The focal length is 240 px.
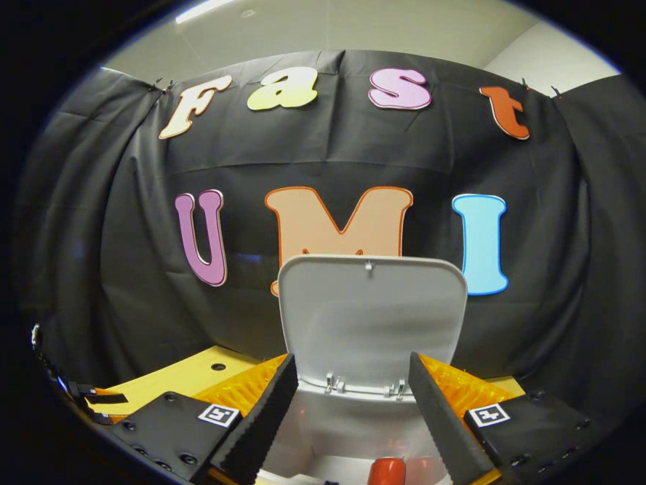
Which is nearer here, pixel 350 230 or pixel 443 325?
pixel 443 325

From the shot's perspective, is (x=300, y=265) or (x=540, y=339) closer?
(x=300, y=265)

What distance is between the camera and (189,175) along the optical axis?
0.602 metres

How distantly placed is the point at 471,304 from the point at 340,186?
478 millimetres

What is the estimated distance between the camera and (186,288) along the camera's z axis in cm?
67.0

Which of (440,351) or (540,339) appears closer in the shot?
(440,351)

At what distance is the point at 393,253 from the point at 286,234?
0.848ft

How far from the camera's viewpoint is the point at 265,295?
59.0 centimetres

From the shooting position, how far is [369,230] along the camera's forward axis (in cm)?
52.3

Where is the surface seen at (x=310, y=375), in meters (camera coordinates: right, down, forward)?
(-0.022, 0.188, 0.248)

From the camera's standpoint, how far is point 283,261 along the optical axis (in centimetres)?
55.9

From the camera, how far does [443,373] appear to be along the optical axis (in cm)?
9.7

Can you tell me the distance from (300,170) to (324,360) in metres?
0.466

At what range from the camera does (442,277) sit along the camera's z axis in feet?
0.577

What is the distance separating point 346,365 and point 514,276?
0.536 meters

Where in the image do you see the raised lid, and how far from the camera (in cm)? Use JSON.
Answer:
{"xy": [372, 319], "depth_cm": 20.6}

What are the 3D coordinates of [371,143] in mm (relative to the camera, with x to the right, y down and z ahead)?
(111, -283, 522)

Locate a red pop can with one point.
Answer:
[388, 473]

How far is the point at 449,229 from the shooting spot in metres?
0.520
